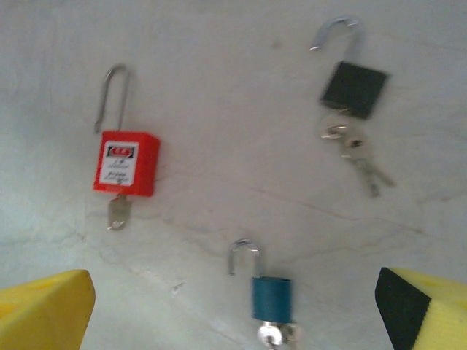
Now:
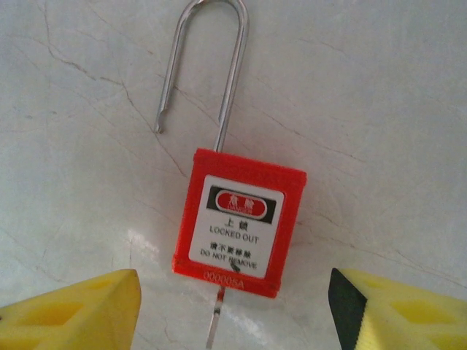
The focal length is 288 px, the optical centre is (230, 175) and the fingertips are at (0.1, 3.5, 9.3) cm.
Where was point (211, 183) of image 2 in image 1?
[108, 144]
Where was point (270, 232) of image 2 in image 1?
[133, 162]
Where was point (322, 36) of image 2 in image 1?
[167, 75]
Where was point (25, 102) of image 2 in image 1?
[40, 128]
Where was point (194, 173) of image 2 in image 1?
[101, 142]
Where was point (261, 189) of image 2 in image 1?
[129, 143]
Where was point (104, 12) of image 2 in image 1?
[74, 84]
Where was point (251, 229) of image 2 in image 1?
[125, 162]
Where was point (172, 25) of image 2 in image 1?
[100, 84]
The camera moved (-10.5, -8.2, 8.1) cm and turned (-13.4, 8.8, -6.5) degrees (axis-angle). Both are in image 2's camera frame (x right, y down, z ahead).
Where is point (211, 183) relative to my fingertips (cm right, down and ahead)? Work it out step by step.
Same point in image 1: (108, 144)
Lens distortion: small
With the camera's turn undone = (108, 144) rotated by (13.4, -8.8, 6.5) degrees = (51, 48)
Parallax in x = 51 − 211 = -160 px
Pixels from centre = 51 − 230 = -179 px
Depth = (focal length × move right − pixels from centre × move ahead) / parallax = (288 × (-10.5) − (-179) × 8.1) / (-160) = (-3024 − (-1449.9)) / (-160) = -1574.1 / (-160) = 9.8 cm
Right of the camera = (x − centre x) × depth / focal length = (211 − 230) × 9.8 / 288 = -0.6 cm
Down from the camera = (y − centre y) × depth / focal length = (183 − 175) × 9.8 / 288 = 0.3 cm
From the fingertips = (right, down, depth) − fingertips = (-0.6, 0.3, 9.8) − (0.1, 3.5, 9.3) = (-0.7, -3.2, 0.5) cm
Is that point where the fingertips would close? no
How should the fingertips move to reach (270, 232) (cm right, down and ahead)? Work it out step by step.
Same point in image 1: (133, 162)
Lens distortion: small
With the camera's turn undone = (133, 162) rotated by (13.4, -8.8, 6.5) degrees = (81, 74)
Parallax in x = 81 − 270 = -189 px
Pixels from centre = 81 − 230 = -149 px
Depth = (focal length × move right − pixels from centre × move ahead) / parallax = (288 × (-10.5) − (-149) × 8.1) / (-189) = (-3024 − (-1206.9)) / (-189) = -1817.1 / (-189) = 9.6 cm
Right of the camera = (x − centre x) × depth / focal length = (270 − 230) × 9.6 / 288 = 1.3 cm
Down from the camera = (y − centre y) × depth / focal length = (232 − 175) × 9.6 / 288 = 1.9 cm
From the fingertips = (right, down, depth) − fingertips = (1.3, 1.9, 9.6) − (0.1, 3.5, 9.3) = (1.2, -1.6, 0.3) cm
Is that point where the fingertips would close? maybe
